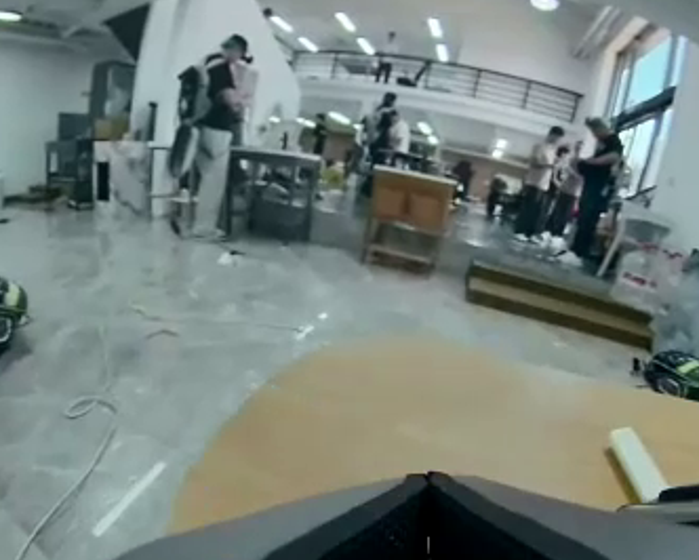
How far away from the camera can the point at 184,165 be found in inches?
93.75

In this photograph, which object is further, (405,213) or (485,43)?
(485,43)

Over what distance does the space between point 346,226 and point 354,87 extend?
138.80 inches

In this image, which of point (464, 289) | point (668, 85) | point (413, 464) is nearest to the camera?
point (413, 464)

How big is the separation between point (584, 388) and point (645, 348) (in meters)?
2.131

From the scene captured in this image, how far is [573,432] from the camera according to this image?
292mm

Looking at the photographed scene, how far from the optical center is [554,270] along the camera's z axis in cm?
239.7

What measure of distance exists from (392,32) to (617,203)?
445.3cm

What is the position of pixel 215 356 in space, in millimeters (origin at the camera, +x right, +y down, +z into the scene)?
(-502, 272, 1159)

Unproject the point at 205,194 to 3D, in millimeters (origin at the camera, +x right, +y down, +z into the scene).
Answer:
(-1218, -721, 2671)

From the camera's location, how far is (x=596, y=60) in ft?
12.325

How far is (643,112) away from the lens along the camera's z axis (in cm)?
328.4

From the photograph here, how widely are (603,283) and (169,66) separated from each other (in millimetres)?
4826

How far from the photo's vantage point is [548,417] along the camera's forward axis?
318mm

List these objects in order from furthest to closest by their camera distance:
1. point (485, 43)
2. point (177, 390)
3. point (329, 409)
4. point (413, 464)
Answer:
point (485, 43) > point (177, 390) > point (329, 409) > point (413, 464)

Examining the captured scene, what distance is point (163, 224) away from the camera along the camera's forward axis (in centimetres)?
309.3

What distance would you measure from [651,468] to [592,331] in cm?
206.5

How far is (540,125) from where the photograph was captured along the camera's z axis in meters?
4.359

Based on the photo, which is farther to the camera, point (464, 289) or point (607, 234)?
point (607, 234)

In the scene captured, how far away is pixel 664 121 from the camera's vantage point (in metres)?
2.832

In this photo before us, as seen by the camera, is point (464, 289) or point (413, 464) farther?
point (464, 289)

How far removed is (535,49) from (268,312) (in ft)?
18.691

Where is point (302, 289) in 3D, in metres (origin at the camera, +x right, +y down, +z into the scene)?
(-0.277, 0.053, 1.893)
